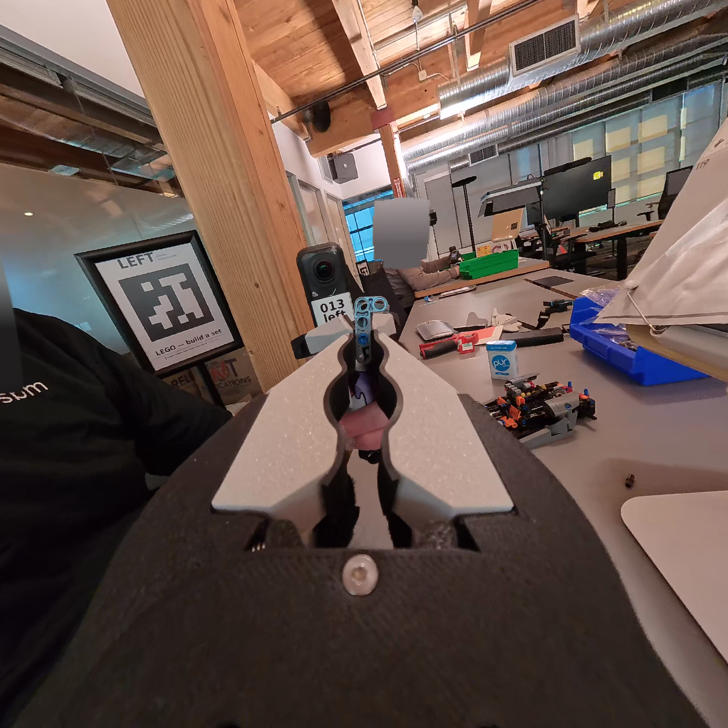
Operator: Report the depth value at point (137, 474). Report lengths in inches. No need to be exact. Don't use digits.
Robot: Twelve inches
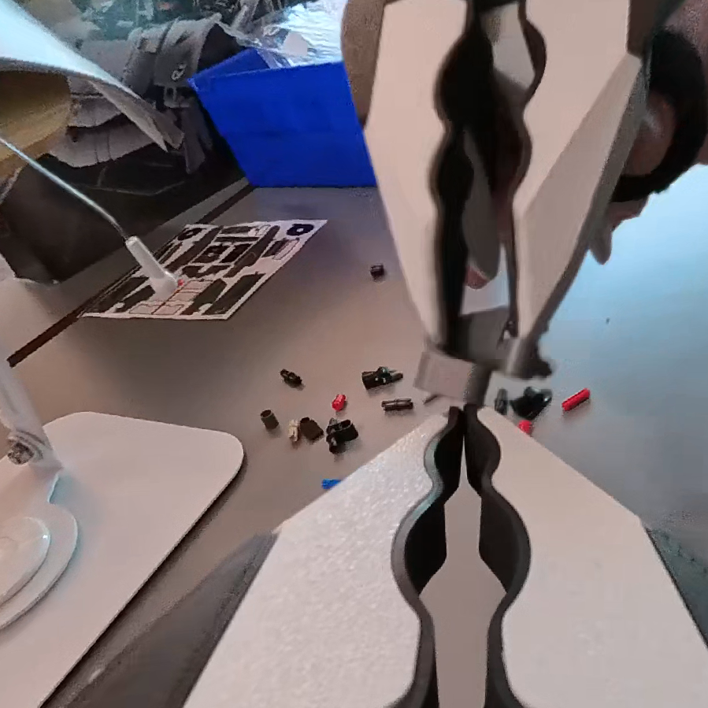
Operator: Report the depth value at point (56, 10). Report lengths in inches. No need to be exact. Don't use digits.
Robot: Twenty-five inches
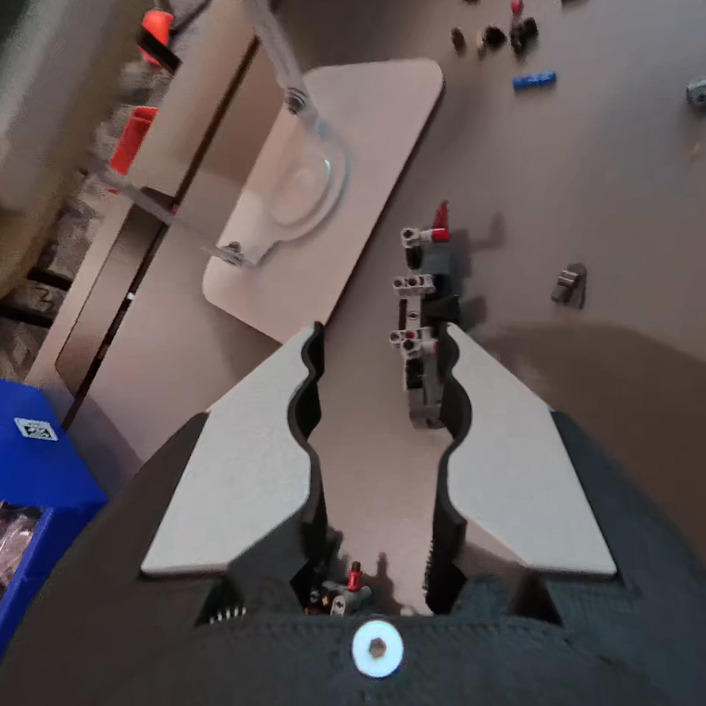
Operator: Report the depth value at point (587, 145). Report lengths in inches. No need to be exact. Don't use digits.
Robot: Eight inches
